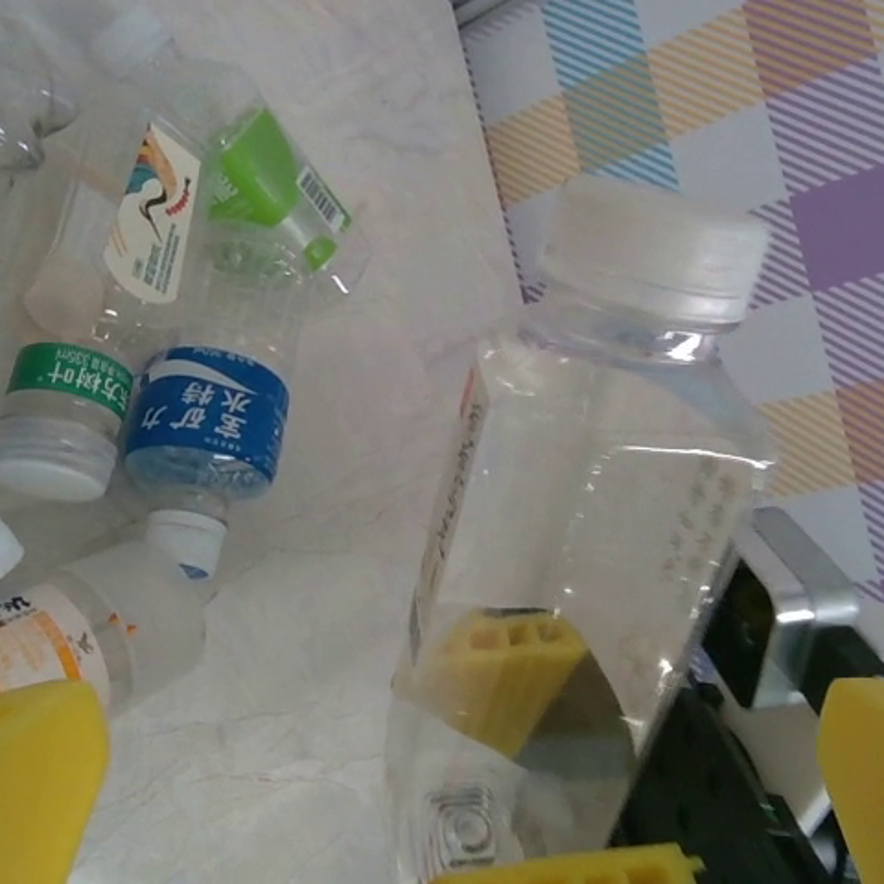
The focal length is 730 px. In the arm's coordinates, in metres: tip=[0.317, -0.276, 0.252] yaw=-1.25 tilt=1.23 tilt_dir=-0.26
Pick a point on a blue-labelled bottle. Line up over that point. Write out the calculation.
Blue-labelled bottle: at (210, 406)
Spot straight below the gripper: left of the image
Gap right in the image: about 0.078 m
Gap up in the image: about 0.132 m
Image right, in the arm's axes = (cos(yaw), sin(yaw)) = (cos(-1.25), sin(-1.25)) = (0.315, -0.949)
Image up, in the arm's axes = (-sin(yaw), cos(yaw)) = (0.949, 0.315)
Move = gap right * image right + gap up * image up = 0.078 * (0.315, -0.949) + 0.132 * (0.949, 0.315) = (0.150, -0.032) m
New position = tip + move = (0.317, -0.276) + (0.150, -0.032) = (0.467, -0.308) m
Distance to move = sqrt(0.150^2 + (-0.032)^2) = 0.153 m
Lined up before the move (within 0.02 m)? 0.153 >= 0.02, so no
